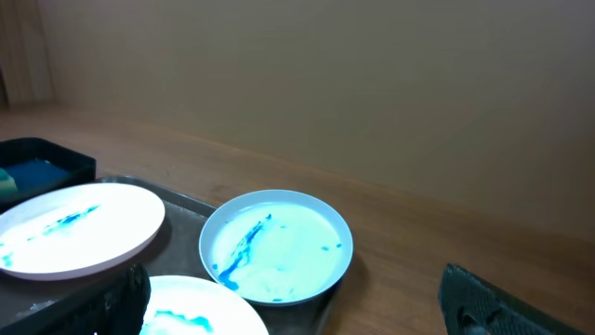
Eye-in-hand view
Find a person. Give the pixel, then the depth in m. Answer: Not visible.
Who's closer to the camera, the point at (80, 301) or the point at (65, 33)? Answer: The point at (80, 301).
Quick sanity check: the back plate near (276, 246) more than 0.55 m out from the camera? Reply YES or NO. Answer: NO.
